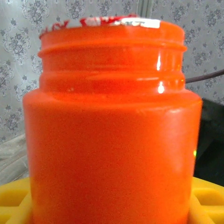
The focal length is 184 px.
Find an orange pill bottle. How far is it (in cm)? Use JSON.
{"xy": [112, 140], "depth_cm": 4.6}
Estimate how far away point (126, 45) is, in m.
0.047
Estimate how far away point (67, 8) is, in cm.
48.1
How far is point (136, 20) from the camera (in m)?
0.047
